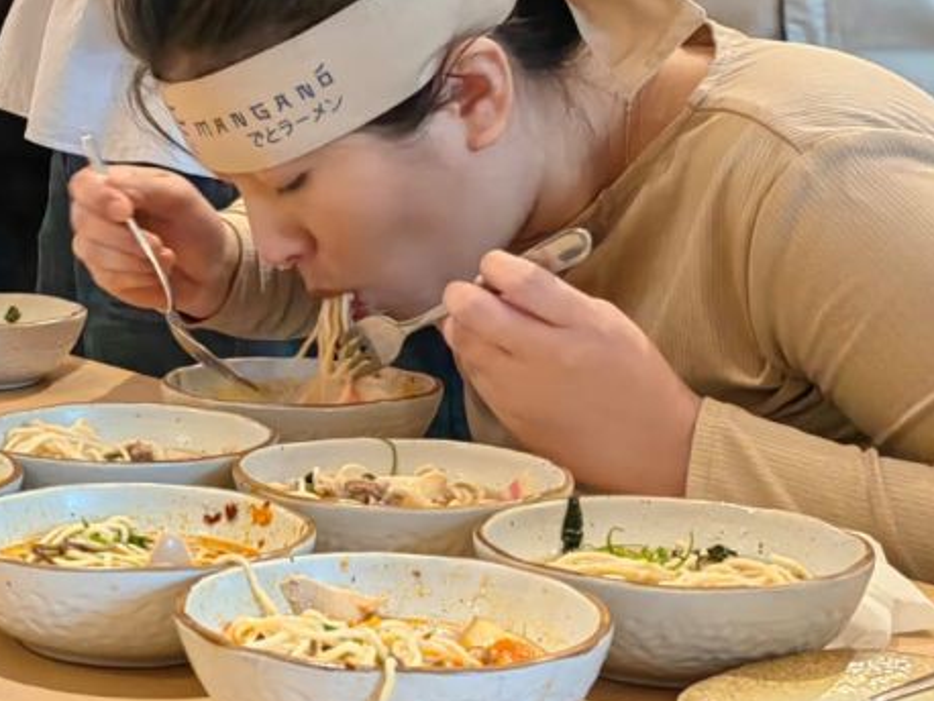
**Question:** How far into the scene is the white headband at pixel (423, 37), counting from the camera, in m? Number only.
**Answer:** 1.5

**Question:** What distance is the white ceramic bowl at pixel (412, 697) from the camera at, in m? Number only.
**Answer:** 1.2

